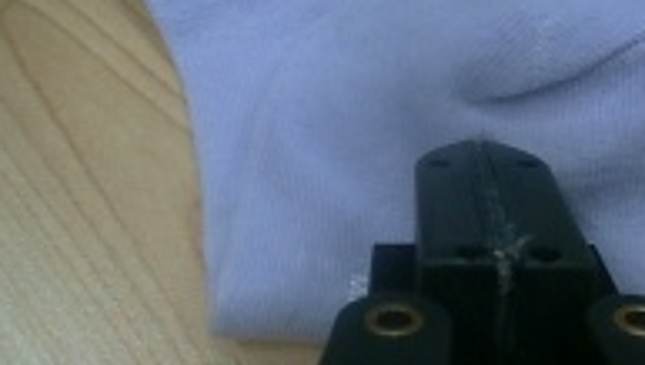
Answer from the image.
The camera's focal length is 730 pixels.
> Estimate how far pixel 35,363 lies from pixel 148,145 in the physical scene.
approx 39 mm
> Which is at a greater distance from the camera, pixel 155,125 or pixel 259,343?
I think pixel 155,125.
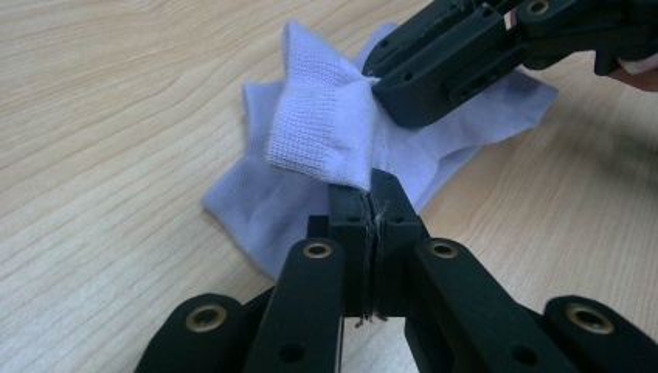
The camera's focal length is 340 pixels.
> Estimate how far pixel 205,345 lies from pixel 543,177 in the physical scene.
approx 182 mm
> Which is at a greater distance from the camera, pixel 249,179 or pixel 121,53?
I think pixel 121,53.
